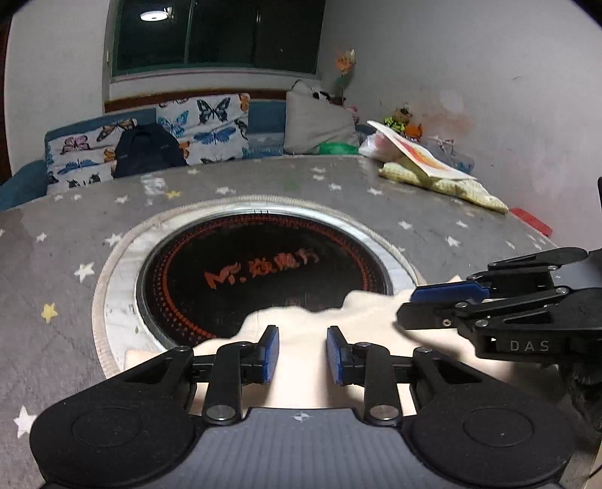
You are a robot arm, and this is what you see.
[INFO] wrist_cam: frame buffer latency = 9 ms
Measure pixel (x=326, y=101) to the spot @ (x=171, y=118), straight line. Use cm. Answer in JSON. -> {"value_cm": 119}
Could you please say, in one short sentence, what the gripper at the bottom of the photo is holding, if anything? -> It does not appear to be holding anything, though a cream cloth lies just beyond its fingers.
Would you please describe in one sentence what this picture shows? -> Two black gripper devices are at a grey, star-patterned table with a cream cloth and a round black panel on it, and a blue sofa with butterfly-print cushions is behind.
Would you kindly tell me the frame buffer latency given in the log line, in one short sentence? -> The frame buffer latency is 9 ms.
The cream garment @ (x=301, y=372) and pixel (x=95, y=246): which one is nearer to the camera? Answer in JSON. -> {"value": "cream garment @ (x=301, y=372)"}
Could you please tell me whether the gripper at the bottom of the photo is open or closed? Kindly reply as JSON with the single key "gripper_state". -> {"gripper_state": "open"}
